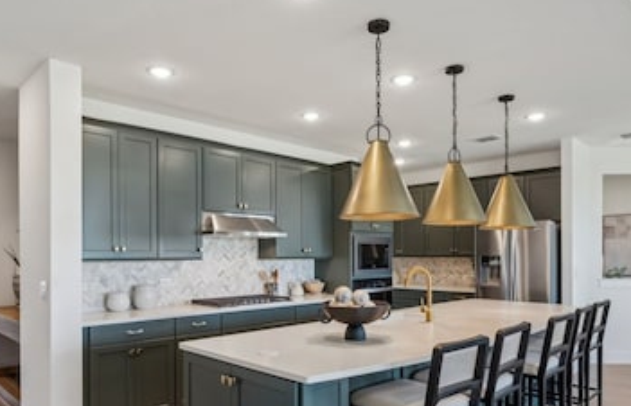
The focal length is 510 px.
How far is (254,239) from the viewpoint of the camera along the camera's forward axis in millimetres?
5408

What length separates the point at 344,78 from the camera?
362cm

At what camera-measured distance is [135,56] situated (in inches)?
127

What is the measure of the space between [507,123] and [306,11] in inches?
108

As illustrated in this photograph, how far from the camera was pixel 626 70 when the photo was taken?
354cm

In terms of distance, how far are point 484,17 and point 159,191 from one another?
2788 millimetres

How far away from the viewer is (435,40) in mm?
3030

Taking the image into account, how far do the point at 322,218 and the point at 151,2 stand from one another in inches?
138

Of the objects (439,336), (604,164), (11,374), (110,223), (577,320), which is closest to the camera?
(439,336)

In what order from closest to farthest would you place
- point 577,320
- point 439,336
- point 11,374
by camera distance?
point 439,336 < point 577,320 < point 11,374

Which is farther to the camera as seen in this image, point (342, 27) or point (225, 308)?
point (225, 308)

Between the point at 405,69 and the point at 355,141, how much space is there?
2.15 metres

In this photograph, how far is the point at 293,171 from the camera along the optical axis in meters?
5.53

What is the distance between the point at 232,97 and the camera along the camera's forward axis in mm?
4047

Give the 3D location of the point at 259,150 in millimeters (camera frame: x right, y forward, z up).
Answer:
(-577, 5281, 518)

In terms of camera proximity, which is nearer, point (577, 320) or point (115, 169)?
point (577, 320)

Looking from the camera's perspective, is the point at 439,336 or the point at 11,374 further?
the point at 11,374

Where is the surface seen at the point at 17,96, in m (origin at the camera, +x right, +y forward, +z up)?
(-2.27, 3.92, 0.79)

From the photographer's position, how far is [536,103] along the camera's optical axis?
13.9 feet

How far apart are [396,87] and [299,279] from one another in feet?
8.96

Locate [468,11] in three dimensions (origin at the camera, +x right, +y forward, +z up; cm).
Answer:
(76, 269, 94)

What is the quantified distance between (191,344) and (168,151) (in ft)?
7.54

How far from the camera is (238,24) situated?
2793 millimetres
